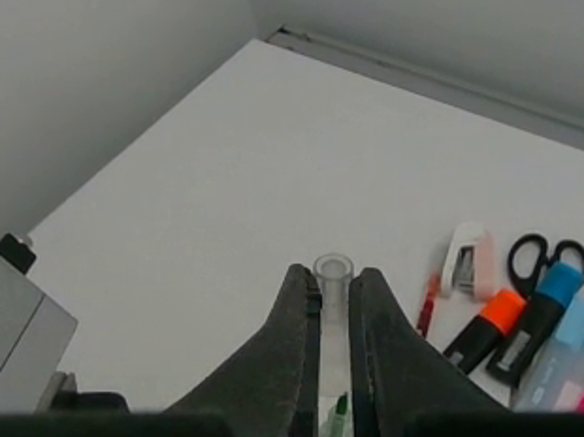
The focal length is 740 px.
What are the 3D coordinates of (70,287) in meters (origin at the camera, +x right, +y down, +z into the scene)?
(-0.198, 0.061, 0.687)

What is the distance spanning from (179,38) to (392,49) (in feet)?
0.88

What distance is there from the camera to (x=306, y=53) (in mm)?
871

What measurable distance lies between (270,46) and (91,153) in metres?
0.25

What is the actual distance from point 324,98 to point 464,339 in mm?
333

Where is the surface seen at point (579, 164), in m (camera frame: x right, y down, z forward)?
(0.262, -0.049, 0.656)

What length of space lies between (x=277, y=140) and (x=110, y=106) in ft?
0.79

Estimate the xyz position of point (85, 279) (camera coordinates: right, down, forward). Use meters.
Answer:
(-0.185, 0.054, 0.689)

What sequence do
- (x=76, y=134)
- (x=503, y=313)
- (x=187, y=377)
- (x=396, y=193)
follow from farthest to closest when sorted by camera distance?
(x=76, y=134) > (x=396, y=193) > (x=187, y=377) > (x=503, y=313)

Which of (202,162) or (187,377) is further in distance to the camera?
(202,162)

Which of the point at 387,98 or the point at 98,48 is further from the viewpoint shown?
the point at 98,48

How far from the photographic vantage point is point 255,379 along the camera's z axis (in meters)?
0.09

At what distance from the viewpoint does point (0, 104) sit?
2.540 ft

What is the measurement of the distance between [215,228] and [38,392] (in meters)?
0.55

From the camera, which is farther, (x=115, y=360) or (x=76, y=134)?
(x=76, y=134)

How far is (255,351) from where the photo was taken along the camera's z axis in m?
0.10

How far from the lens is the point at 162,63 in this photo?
36.12 inches

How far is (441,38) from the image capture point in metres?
0.80

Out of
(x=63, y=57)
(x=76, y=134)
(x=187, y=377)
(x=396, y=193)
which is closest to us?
(x=187, y=377)

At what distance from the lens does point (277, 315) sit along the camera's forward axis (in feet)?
0.38

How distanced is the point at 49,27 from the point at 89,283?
28.3 centimetres

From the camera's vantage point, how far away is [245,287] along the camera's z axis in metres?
0.65

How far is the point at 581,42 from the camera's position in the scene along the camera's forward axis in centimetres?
68.0
